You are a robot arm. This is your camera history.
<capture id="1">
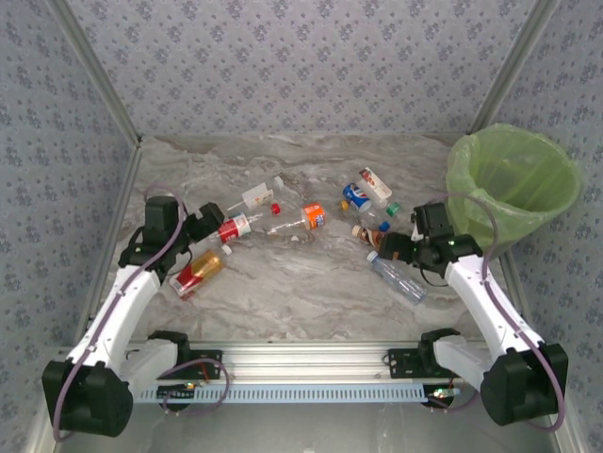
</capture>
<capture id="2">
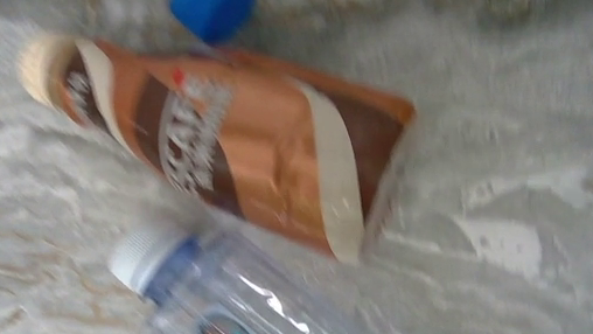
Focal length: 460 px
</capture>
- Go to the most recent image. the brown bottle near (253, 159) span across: 5.1 cm
